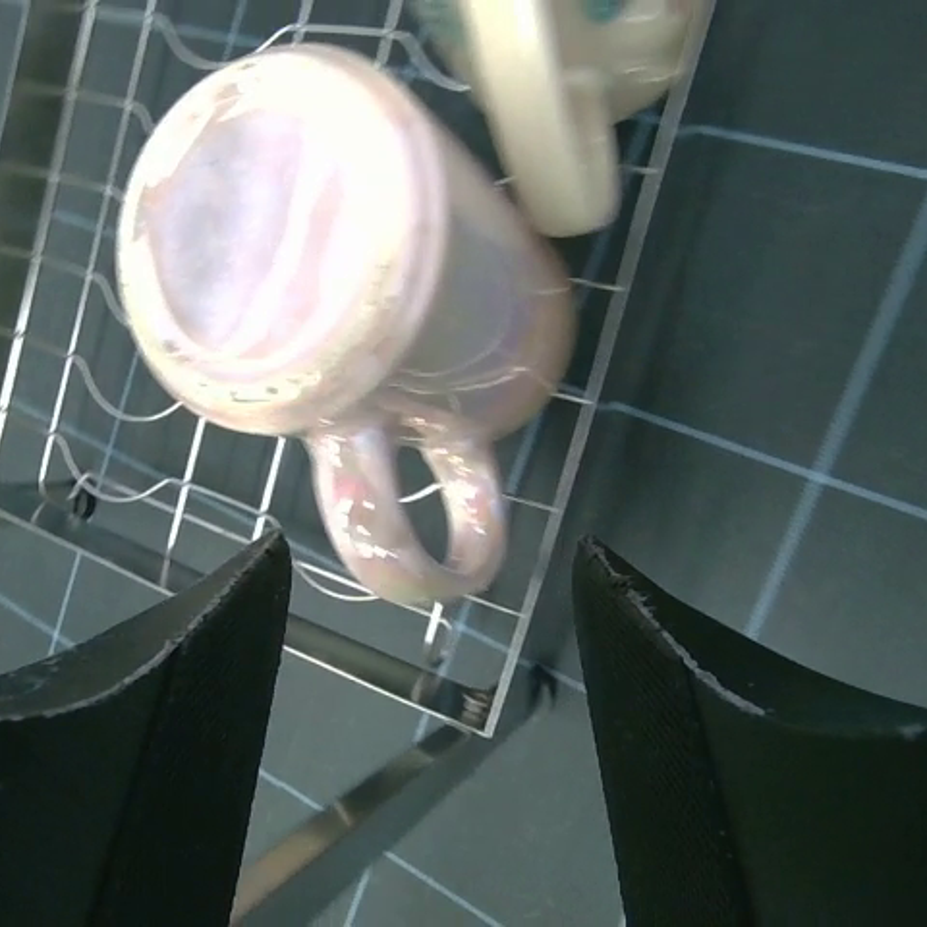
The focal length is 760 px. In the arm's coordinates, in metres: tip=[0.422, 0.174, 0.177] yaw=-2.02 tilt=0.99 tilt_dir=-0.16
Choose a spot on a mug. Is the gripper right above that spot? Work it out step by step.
Mug: pixel (335, 284)
Going straight down, the gripper lands at: (597, 532)
Gap right in the image ≈ -0.018 m
Gap up in the image ≈ 0.054 m
Image right, in the arm's axes = (cos(yaw), sin(yaw)) = (cos(-2.02), sin(-2.02)) = (-0.434, -0.901)
Image up, in the arm's axes = (-sin(yaw), cos(yaw)) = (0.901, -0.434)
Move = gap right · image right + gap up · image up = -0.018 · (-0.434, -0.901) + 0.054 · (0.901, -0.434) = (0.056, -0.007) m
New position = tip + move = (0.422, 0.174) + (0.056, -0.007) = (0.478, 0.167) m
Length of the move = √(0.056² + (-0.007)²) = 0.056 m
Lined up (within 0.02 m)? 0.056 ≥ 0.02, so no
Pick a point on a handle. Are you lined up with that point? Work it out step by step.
Handle: pixel (369, 530)
Going straight down, the gripper lands at: (597, 532)
Gap right in the image ≈ -0.024 m
Gap up in the image ≈ 0.004 m
Image right, in the arm's axes = (cos(yaw), sin(yaw)) = (cos(-2.02), sin(-2.02)) = (-0.434, -0.901)
Image up, in the arm's axes = (-sin(yaw), cos(yaw)) = (0.901, -0.434)
Move = gap right · image right + gap up · image up = -0.024 · (-0.434, -0.901) + 0.004 · (0.901, -0.434) = (0.014, 0.020) m
New position = tip + move = (0.422, 0.174) + (0.014, 0.020) = (0.436, 0.194) m
Length of the move = √(0.014² + 0.020²) = 0.024 m
Lined up (within 0.02 m)? 0.024 ≥ 0.02, so no
